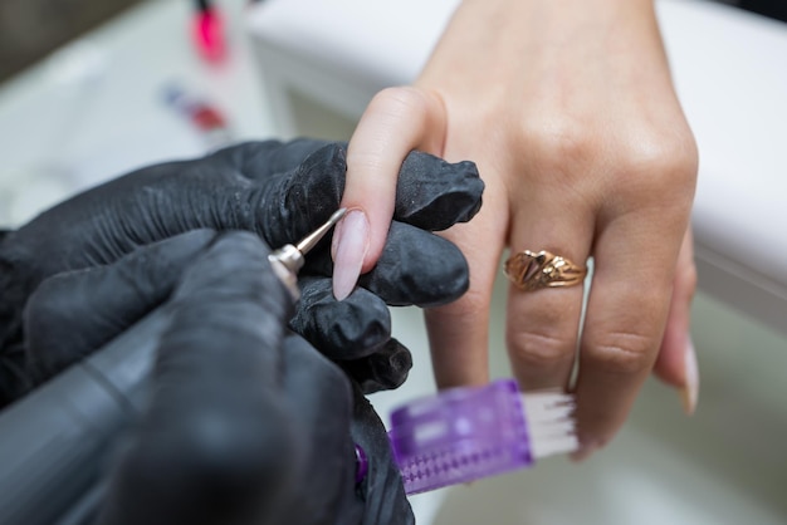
To grasp the purple plastic brush at (479,432), the gripper must open about 18 mm.
Taking its longest dimension, the gold ring at (542,270) measures about 20 mm.
As for the gold ring at (542,270) and the purple plastic brush at (479,432), the farther away is the gold ring.
